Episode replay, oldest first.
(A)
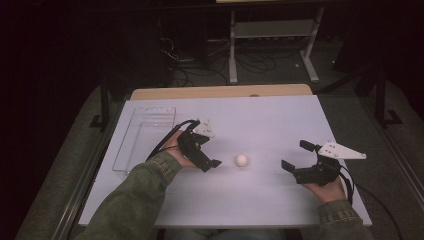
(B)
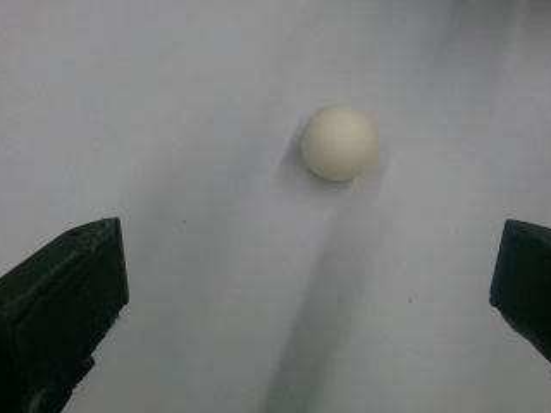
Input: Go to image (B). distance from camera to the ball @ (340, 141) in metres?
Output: Close to 0.186 m.
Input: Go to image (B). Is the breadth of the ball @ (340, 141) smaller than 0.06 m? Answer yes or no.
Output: yes
